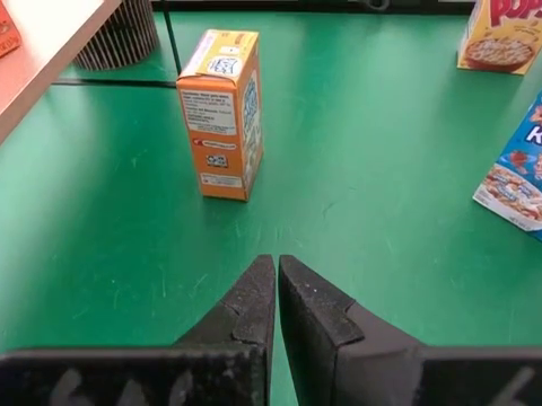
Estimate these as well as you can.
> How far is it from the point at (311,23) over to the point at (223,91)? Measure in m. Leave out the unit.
0.352
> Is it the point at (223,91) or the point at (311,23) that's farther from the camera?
point at (311,23)
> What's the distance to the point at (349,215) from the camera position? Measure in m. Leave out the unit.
0.318
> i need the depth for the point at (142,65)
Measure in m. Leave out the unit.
0.473
